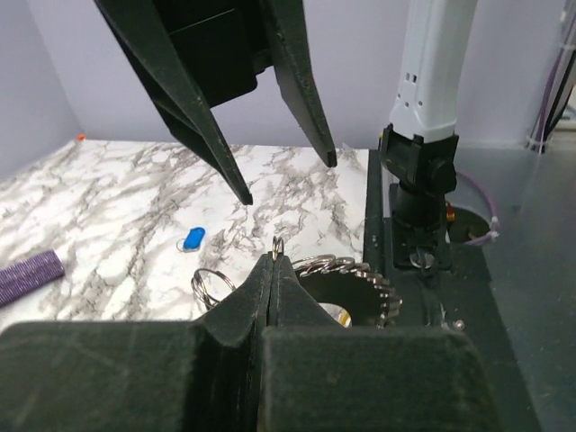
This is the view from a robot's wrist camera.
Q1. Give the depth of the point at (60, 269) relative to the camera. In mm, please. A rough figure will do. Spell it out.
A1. four hundred fifty-nine millimetres

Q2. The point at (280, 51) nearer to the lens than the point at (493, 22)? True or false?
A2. true

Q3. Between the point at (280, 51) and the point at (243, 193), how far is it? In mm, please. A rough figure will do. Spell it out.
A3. seventy-one millimetres

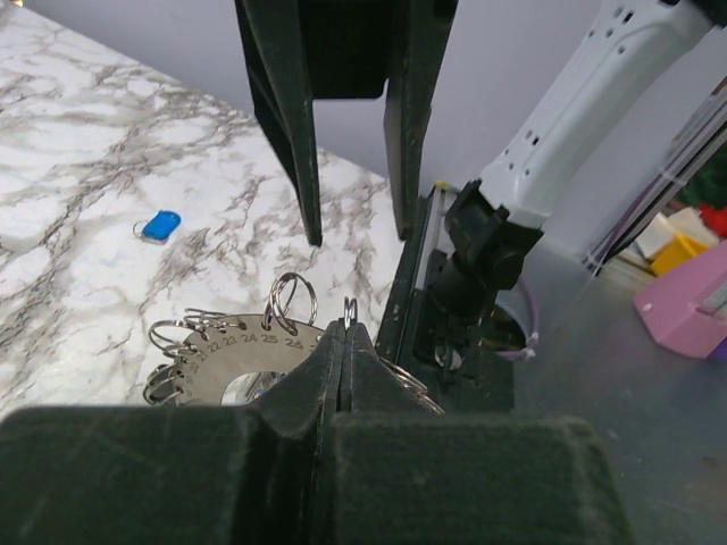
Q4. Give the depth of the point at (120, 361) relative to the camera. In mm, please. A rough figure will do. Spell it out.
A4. three hundred twenty-seven millimetres

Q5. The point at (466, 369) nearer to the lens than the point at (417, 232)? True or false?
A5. true

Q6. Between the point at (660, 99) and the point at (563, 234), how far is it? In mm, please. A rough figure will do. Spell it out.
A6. two hundred thirty-four millimetres

